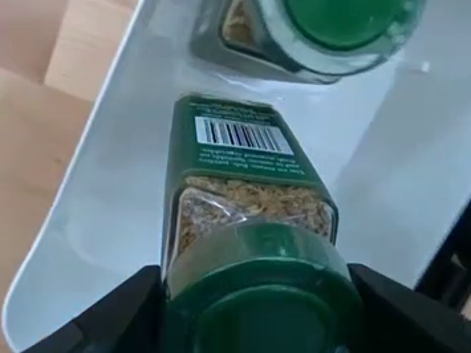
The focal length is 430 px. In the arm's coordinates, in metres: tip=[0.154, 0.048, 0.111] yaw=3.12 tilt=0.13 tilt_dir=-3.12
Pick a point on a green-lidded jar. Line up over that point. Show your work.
Green-lidded jar: at (248, 226)
Going straight down, the gripper lands at: (260, 282)
Error right in the picture ≈ -0.005 m
Error up in the picture ≈ 0.019 m
Picture right, in the arm's axes = (cos(yaw), sin(yaw)) = (cos(3.12), sin(3.12)) = (-1.000, 0.022)
Picture up, in the arm's axes = (-sin(yaw), cos(yaw)) = (-0.022, -1.000)
Move = error right × picture right + error up × picture up = -0.005 × (-1.000, 0.022) + 0.019 × (-0.022, -1.000) = (0.005, -0.019) m
New position = tip + move = (0.154, 0.048) + (0.005, -0.019) = (0.159, 0.029) m
Length of the move = √(0.005² + (-0.019)²) = 0.01965 m
Lined up to begin with (within 0.02 m)? 0.01965 < 0.02, so yes
